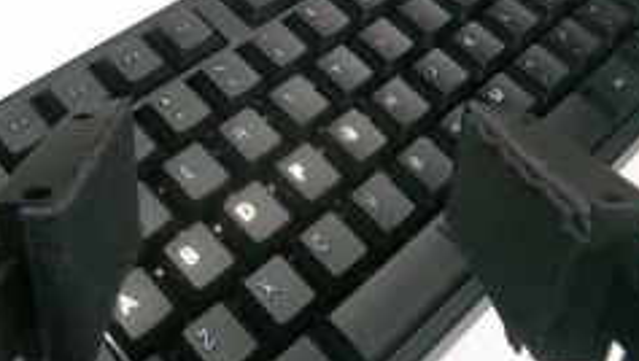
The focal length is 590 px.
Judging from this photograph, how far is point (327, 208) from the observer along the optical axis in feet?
0.52

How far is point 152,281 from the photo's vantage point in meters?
0.14

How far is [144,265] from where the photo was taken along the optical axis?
140mm

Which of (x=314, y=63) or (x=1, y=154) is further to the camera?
(x=314, y=63)

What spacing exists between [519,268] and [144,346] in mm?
84

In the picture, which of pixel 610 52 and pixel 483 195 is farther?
pixel 610 52

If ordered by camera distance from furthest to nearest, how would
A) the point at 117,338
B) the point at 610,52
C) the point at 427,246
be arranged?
the point at 610,52 → the point at 427,246 → the point at 117,338

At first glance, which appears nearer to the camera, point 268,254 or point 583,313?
point 583,313

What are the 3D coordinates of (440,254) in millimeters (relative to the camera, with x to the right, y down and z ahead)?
(31, 19, 156)

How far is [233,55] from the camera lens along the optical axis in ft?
0.57

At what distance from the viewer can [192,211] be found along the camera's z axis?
0.486 feet

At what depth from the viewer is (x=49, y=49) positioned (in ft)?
0.62

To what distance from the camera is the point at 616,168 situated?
0.20 metres

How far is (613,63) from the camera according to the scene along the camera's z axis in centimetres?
20.0

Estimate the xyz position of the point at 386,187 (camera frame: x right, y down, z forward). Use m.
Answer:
(0.018, 0.002, 0.161)

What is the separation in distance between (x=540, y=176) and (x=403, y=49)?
0.345 ft

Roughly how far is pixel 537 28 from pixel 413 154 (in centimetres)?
7.2

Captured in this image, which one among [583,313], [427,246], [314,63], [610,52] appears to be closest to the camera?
[583,313]

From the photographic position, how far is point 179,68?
0.17m

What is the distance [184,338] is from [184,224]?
3.0 cm

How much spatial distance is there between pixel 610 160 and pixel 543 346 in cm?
11.8

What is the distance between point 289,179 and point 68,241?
0.09 meters

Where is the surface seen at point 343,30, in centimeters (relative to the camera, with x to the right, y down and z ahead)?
(0.7, -4.7, 18.7)
